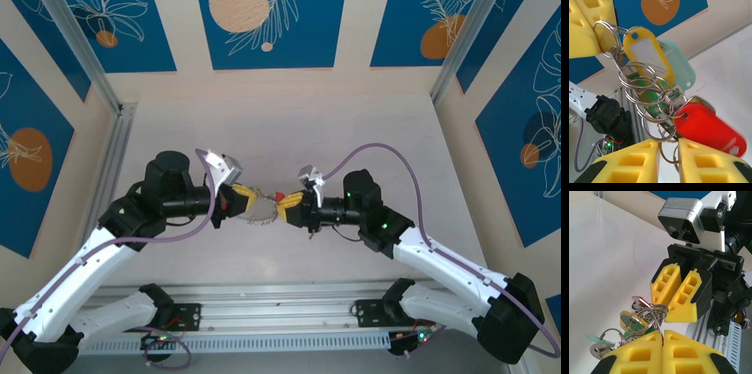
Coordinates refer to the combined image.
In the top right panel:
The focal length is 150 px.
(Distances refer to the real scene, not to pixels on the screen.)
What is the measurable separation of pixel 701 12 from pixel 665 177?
2.162ft

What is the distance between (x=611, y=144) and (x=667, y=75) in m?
0.425

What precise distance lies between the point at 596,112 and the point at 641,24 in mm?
409

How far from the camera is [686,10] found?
2.093ft

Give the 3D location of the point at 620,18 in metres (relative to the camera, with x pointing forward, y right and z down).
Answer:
(0.592, -0.156, -0.287)

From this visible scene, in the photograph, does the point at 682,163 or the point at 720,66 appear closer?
the point at 682,163

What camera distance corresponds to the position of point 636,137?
465mm

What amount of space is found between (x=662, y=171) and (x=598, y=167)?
0.327 meters

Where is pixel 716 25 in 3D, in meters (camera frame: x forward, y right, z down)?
(0.710, 0.273, -0.321)

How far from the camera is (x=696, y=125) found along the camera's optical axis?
0.319 ft

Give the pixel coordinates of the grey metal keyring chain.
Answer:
(646, 100)

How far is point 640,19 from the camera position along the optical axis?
0.611 m

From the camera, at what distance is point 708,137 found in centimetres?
9.7

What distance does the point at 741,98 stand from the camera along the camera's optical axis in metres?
0.389

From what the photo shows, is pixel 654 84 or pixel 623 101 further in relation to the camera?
pixel 623 101

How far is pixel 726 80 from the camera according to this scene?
46.2 centimetres

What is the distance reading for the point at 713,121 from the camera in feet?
0.315

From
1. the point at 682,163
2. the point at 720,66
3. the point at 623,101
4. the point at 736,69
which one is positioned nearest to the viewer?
the point at 682,163
